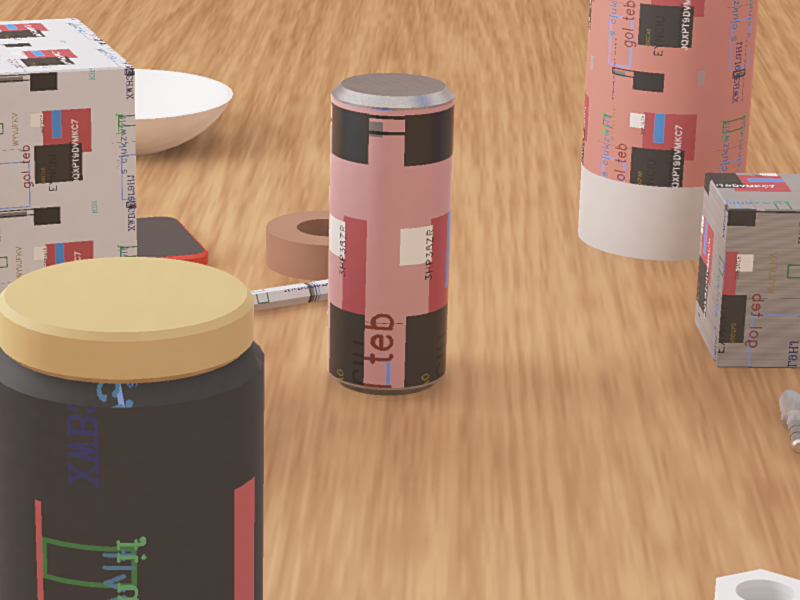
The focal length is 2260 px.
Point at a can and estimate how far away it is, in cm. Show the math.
Position in the image: (389, 232)
Edge pixels: (386, 395), (393, 73)
Apparent span = √((393 − 386)² + (395 − 73)²) = 322 px
Actual span ≈ 14.0 cm
Distance = focal length × actual span ÷ apparent span = 2260 × 14.0 ÷ 322 = 98.3 cm
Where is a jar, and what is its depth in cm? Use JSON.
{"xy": [130, 433], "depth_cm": 62.3}
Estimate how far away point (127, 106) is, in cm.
86.7
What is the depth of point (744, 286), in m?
1.024
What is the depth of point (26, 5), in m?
1.804
